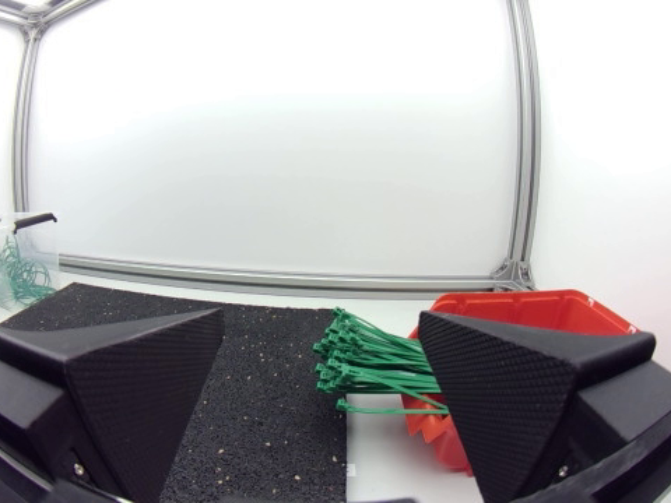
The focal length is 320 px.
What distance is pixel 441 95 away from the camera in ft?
1.803

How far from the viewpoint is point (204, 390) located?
305 mm

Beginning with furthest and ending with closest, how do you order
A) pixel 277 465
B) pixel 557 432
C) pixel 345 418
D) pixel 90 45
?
pixel 90 45 → pixel 345 418 → pixel 277 465 → pixel 557 432

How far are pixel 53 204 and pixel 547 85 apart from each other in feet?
4.052

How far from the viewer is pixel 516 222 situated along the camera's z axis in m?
0.585

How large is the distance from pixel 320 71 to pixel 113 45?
0.542 m

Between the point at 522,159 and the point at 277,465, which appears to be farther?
the point at 522,159

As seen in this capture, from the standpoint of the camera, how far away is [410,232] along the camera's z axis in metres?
0.623

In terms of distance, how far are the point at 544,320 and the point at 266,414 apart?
0.322 m

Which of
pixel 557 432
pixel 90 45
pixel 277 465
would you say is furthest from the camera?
pixel 90 45

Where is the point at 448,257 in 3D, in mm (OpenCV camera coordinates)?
(234, 15, 635)

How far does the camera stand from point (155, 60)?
20.96 inches

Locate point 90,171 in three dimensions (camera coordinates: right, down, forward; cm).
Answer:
(-61.0, -19.3, 60.0)

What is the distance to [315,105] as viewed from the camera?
56.2 centimetres

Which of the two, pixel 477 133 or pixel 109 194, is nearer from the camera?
pixel 477 133

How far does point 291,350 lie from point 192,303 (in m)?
0.224

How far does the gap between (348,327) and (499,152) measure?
0.508 m

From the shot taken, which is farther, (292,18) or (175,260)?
(175,260)

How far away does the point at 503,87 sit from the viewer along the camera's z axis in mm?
535

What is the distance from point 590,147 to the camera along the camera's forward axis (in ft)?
1.204

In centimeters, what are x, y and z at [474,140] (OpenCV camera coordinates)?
(28.3, -22.1, 57.0)

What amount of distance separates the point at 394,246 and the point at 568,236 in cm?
34.3

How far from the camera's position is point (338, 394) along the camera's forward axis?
0.320 m
